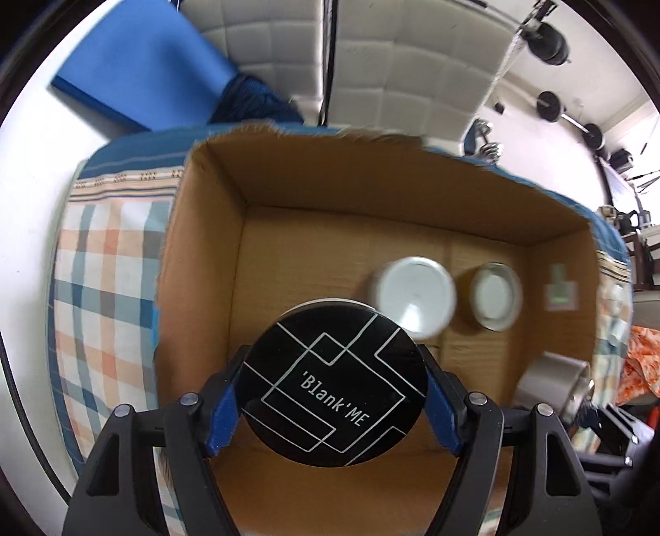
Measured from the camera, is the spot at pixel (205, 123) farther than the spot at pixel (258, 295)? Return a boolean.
true

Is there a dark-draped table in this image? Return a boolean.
false

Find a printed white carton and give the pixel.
not in frame

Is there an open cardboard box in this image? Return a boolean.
true

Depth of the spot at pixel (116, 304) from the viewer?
21.0 cm

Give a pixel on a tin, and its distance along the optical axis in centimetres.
(495, 297), 20.6 cm

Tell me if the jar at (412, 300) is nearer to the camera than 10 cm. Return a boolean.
false

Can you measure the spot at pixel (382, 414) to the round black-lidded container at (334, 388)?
2.4 cm

